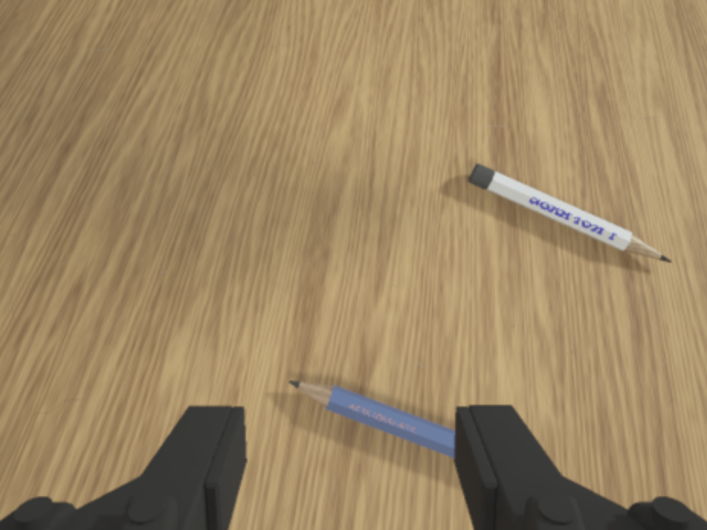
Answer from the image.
Please report the left/right offset of the pencil located at (561, 213) from the gripper. Answer in mm. Format: JSON Positive means right.
=> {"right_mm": 103}
Tell me the along-axis distance from the gripper's tips to the pencil located at (561, 213). Answer in mm. Format: JSON
=> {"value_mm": 164}
Which way should the end effector shift to line up with the pencil located at (380, 416), left or right? Format: JSON
=> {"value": "right"}
Q: in the end effector's frame, how should the end effector translate to align with the spot at pixel (96, 153)? Answer in mm. Format: JSON Positive means right and down.
=> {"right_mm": -121, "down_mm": -35}
Estimate the left/right move needed to align the gripper with the spot at pixel (238, 326). Answer in mm. Format: JSON Positive means right.
=> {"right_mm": -46}
Teleop check — nudging the hand 60 millimeters forward, would it still be short of the pencil located at (380, 416)? Format: JSON
=> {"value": true}
